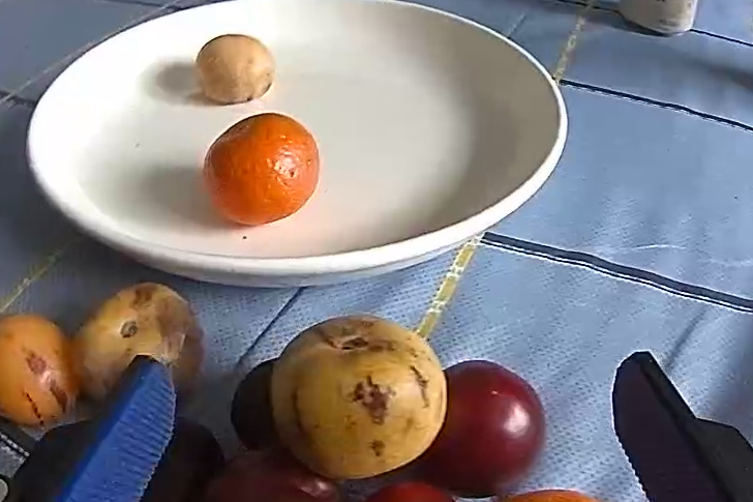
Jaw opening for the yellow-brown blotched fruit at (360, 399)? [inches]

Around 1.6 inches, I'd say.

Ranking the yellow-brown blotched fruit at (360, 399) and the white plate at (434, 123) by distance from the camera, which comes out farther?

Farther: the white plate

